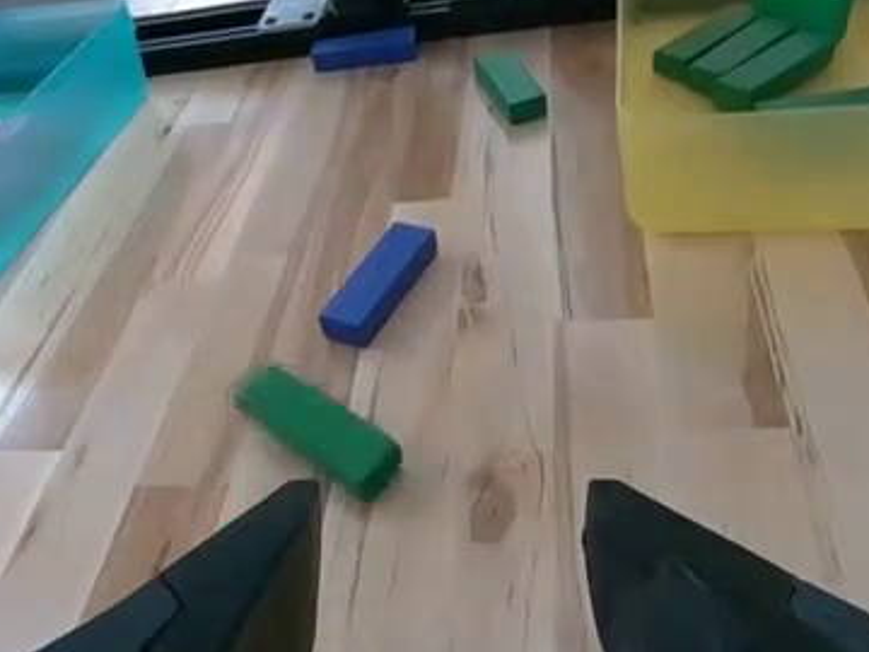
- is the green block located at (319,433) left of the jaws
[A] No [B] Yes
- [B] Yes
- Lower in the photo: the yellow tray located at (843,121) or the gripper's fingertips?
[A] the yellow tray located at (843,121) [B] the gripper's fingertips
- [B] the gripper's fingertips
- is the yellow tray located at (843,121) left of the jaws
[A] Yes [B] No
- [B] No
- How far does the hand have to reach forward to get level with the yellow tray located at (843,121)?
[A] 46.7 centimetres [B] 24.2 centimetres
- [B] 24.2 centimetres
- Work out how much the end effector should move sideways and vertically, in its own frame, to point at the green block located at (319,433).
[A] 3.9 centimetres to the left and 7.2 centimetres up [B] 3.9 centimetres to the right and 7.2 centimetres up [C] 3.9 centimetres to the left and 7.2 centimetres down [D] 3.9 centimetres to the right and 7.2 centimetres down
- [C] 3.9 centimetres to the left and 7.2 centimetres down
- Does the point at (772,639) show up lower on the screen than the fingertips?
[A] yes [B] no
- [A] yes
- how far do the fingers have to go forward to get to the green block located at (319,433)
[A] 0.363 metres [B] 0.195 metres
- [B] 0.195 metres
